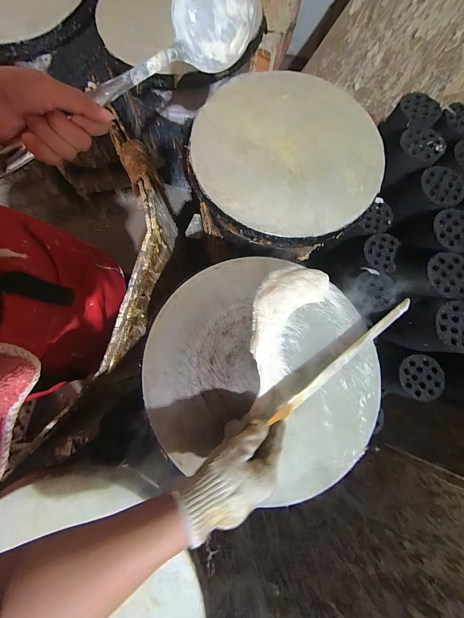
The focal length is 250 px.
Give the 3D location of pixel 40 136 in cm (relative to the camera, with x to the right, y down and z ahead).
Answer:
(-18.7, -16.9, 21.6)

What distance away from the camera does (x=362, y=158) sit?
0.497m

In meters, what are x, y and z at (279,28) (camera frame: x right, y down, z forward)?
(0.153, -0.952, 0.780)

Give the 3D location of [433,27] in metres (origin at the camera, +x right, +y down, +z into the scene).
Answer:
(0.611, -0.874, 0.752)

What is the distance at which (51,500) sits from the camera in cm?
36.7

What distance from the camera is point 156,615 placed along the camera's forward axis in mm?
361

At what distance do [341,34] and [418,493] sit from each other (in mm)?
1641

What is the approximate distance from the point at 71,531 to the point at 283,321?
364 millimetres

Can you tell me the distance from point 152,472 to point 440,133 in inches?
36.52

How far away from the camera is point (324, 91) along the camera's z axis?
516 millimetres

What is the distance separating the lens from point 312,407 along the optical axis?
41.9 centimetres

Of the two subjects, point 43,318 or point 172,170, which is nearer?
point 43,318

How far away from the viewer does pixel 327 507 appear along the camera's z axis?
939mm

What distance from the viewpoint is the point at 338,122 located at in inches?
19.91

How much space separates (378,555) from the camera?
0.747 meters

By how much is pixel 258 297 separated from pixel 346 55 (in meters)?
1.139

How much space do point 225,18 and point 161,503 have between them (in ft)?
1.810

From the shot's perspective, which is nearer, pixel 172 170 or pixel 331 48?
pixel 172 170

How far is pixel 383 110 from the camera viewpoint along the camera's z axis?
2.880ft

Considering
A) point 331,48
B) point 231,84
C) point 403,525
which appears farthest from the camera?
point 331,48

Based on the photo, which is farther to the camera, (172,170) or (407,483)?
(407,483)

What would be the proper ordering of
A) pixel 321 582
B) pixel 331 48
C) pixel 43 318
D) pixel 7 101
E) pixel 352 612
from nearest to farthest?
pixel 7 101 → pixel 43 318 → pixel 352 612 → pixel 321 582 → pixel 331 48

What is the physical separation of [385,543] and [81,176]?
1702mm
